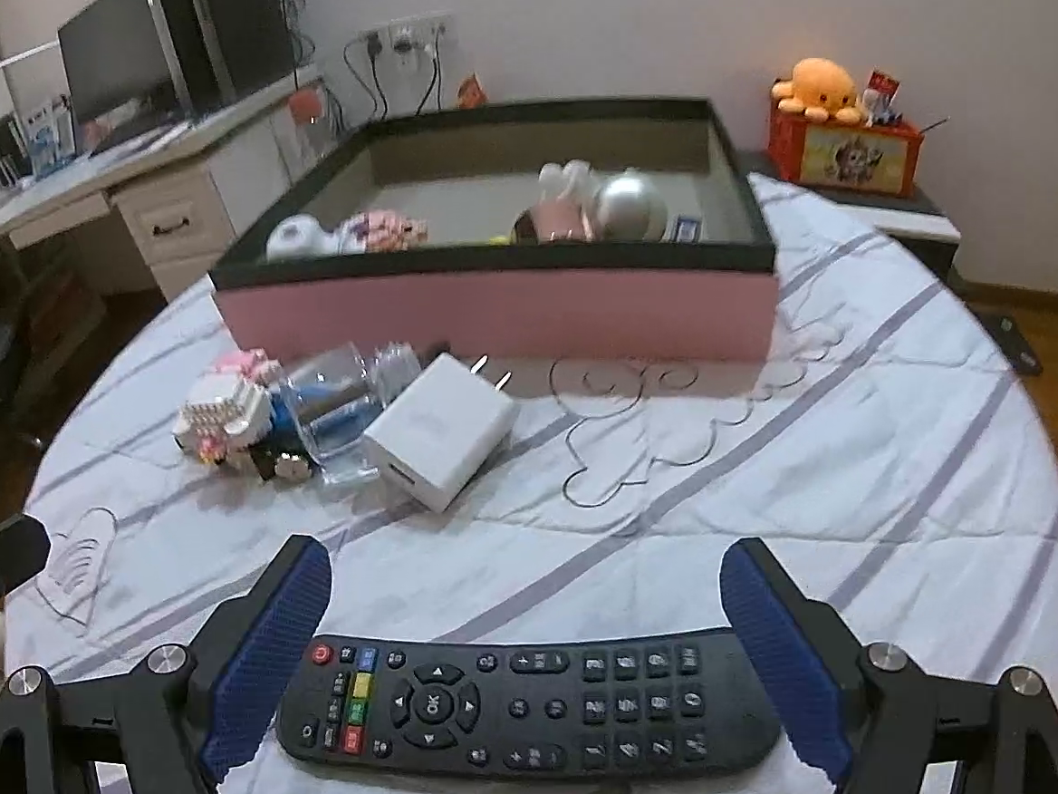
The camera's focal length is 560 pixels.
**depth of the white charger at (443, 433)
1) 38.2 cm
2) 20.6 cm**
2)

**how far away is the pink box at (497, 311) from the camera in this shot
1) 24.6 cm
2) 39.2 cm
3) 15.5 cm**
1)

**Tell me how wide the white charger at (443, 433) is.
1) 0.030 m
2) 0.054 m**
2)

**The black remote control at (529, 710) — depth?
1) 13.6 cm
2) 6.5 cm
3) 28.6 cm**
1)

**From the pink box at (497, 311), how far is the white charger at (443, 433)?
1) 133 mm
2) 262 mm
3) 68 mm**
3)

